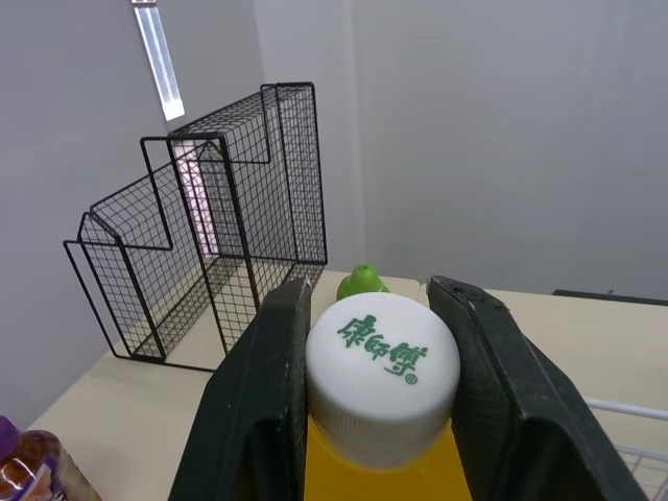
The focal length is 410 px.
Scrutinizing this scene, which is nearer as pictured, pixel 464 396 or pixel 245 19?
pixel 464 396

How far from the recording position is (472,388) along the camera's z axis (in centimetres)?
7.0

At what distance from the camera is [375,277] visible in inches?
21.22

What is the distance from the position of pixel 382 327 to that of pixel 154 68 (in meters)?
0.844

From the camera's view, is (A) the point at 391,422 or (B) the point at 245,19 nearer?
(A) the point at 391,422

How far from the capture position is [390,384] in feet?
0.236

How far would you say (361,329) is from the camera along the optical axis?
0.080 metres

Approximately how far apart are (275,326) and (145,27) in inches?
33.22

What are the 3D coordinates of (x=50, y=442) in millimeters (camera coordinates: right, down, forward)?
(-214, 142, 305)

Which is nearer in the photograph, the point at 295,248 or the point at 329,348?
the point at 329,348

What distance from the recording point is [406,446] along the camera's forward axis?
0.240ft

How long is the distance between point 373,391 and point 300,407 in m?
0.013

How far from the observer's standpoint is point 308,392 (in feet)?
0.255

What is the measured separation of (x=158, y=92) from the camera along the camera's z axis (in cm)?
78.1

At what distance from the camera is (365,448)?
0.243 ft

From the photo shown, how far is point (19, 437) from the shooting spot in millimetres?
290

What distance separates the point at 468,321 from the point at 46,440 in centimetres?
35.6

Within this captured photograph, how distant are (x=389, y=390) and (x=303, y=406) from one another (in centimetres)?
1.5

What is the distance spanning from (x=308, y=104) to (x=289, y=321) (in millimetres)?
595

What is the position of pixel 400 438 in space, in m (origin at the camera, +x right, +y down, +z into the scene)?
(0.011, 0.033, 0.072)

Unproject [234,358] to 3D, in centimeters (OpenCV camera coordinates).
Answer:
(-1.6, 1.7, 6.7)
